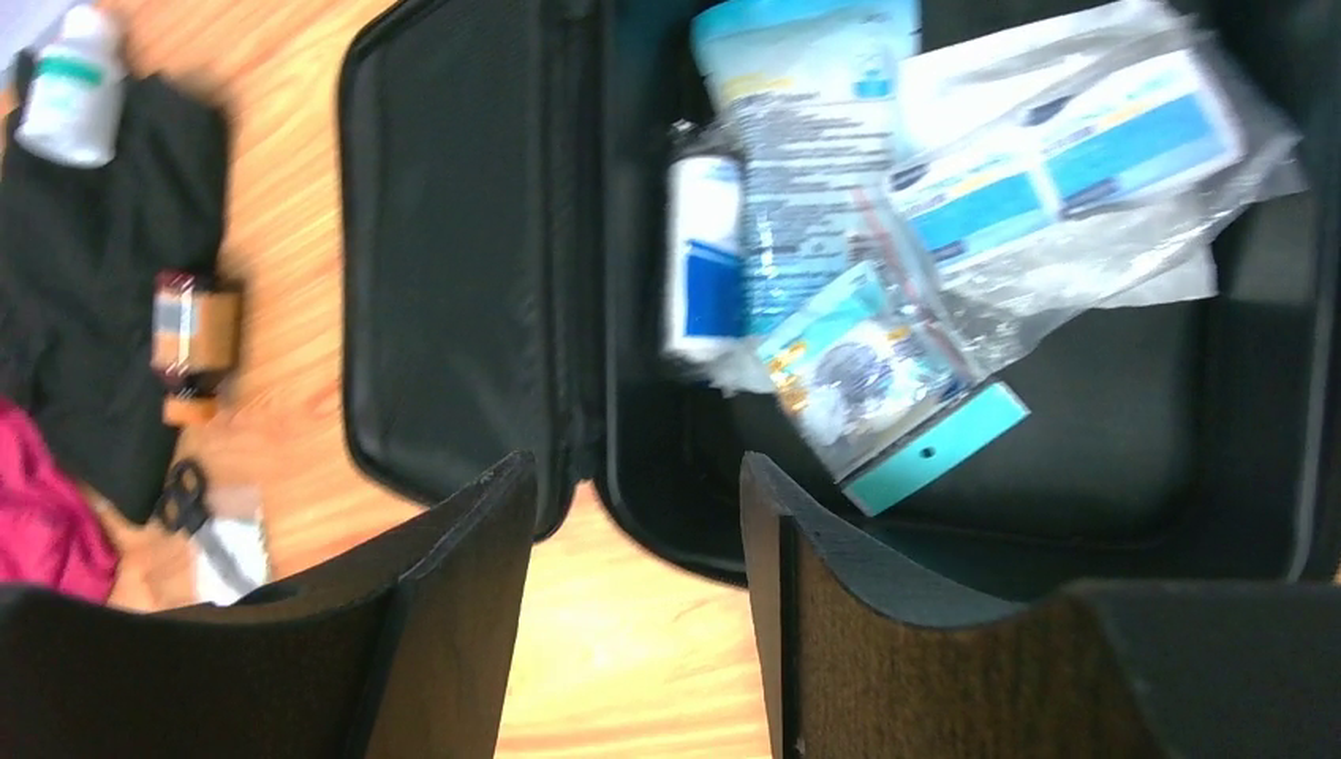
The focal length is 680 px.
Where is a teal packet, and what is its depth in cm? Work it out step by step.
Location: (895, 411)
Edge pixels: (820, 293), (949, 469)
Size in the image = sqrt((949 - 820)^2 + (469 - 293)^2) = 218 px
Real size: about 9.3 cm
Distance = focal length * real size / size in the image = 680 * 9.3 / 218 = 29.0 cm
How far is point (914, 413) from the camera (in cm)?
27.5
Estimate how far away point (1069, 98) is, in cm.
23.3
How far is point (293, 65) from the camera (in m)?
0.425
